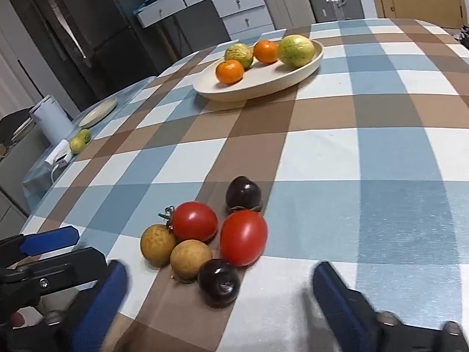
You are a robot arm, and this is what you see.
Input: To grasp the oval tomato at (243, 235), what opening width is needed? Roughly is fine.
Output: 3 centimeters
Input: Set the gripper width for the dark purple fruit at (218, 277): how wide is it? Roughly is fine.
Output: 2 centimeters
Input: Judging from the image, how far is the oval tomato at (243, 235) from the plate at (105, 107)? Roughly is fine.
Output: 102 centimeters
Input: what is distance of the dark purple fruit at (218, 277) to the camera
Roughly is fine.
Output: 14 centimeters
